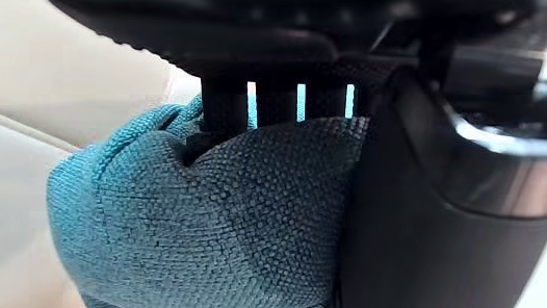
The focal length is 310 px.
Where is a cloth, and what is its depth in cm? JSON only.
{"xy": [223, 237], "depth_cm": 6.0}
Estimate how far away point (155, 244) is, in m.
0.062
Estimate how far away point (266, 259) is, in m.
0.062
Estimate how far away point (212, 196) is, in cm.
6.1
